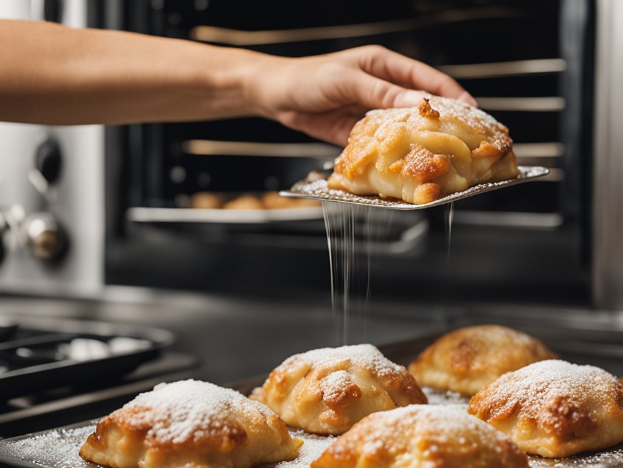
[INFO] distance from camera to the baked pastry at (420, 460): 70.6 cm
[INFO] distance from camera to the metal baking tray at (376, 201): 82.7 cm
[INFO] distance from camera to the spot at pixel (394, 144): 84.3 cm
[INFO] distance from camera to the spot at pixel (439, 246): 117.2 cm
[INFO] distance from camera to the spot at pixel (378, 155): 84.8 cm
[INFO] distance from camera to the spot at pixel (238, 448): 76.3 cm
